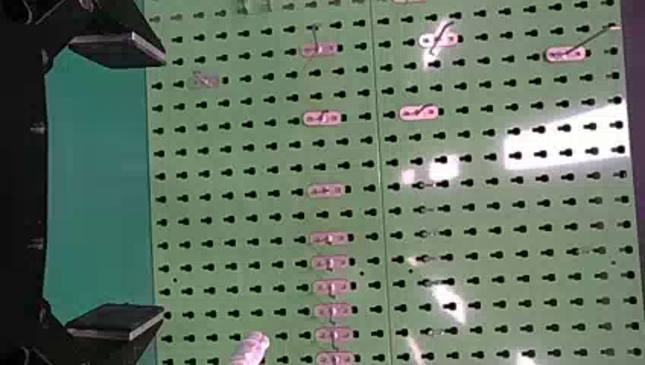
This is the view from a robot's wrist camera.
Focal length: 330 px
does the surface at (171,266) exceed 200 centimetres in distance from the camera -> no
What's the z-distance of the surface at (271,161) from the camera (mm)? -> ~698 millimetres
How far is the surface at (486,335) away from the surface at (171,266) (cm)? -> ~67.1 centimetres
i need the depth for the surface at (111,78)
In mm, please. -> ~609 millimetres
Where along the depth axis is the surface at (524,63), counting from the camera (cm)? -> ~66.9 centimetres
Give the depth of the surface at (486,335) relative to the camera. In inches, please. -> ~26.0 inches
